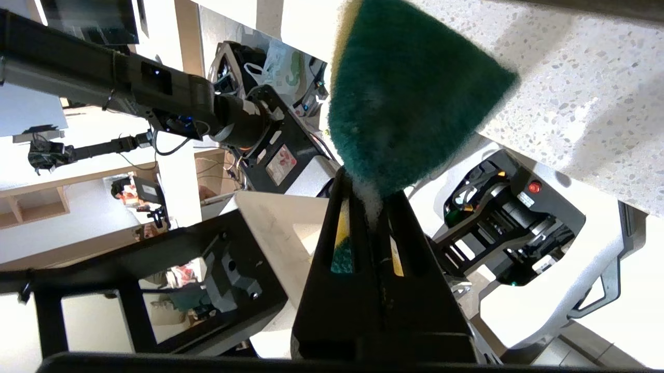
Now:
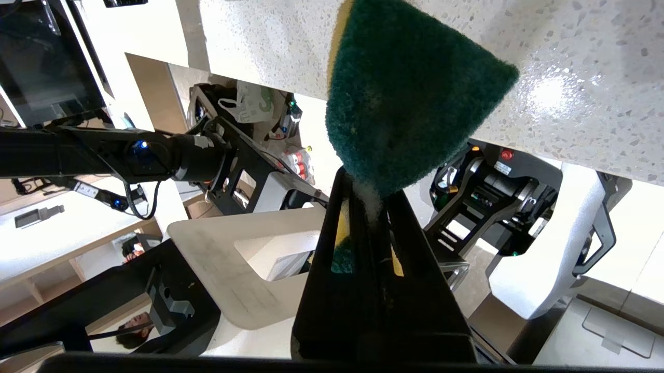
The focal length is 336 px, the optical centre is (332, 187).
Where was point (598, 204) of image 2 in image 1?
[613, 256]
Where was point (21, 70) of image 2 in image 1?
out of view
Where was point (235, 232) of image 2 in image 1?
[294, 214]
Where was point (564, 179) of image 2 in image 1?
[585, 224]
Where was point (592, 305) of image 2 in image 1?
[572, 349]
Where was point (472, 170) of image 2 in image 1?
[492, 193]
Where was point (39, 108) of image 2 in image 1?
[69, 27]
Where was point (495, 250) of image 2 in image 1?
[492, 276]
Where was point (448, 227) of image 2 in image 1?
[457, 243]
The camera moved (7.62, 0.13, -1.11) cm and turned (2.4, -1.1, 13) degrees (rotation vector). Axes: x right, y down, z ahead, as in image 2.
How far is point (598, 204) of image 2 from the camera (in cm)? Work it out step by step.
In image 1: (613, 256)
Lens distortion: small
With the camera's turn undone = (613, 256) rotated by (-2.4, 1.1, -13) degrees = (636, 204)
Disparity in x = 636 - 598 = 38 px
Pixels from centre = 636 - 332 = 304 px
Depth = (focal length * move right - pixels from centre * move ahead) / disparity = (336 * 7.62 - 304 * (-1.11)) / 38 = (2560.32 - (-337.44)) / 38 = 2897.76 / 38 = 76.3 cm
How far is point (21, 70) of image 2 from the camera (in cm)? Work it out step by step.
In image 1: out of view, so can't triangulate
Depth ≈ 107.8 cm
